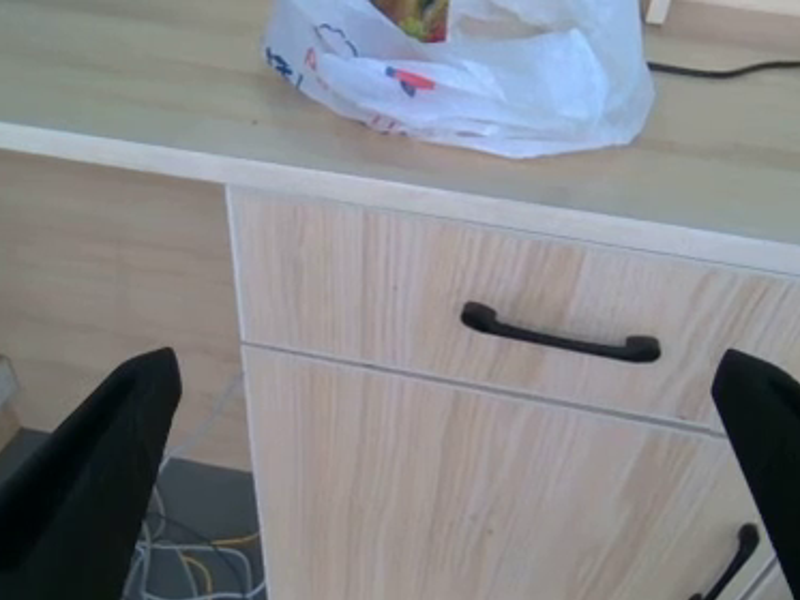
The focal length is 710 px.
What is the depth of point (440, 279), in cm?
45.7
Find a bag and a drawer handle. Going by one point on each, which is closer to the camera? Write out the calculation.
Bag: at (532, 86), depth ≈ 37.7 cm
Drawer handle: at (642, 352), depth ≈ 45.0 cm
Depths: 37.7 < 45.0
Closer to the camera: bag
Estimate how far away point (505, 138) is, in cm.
42.7
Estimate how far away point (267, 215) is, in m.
0.45
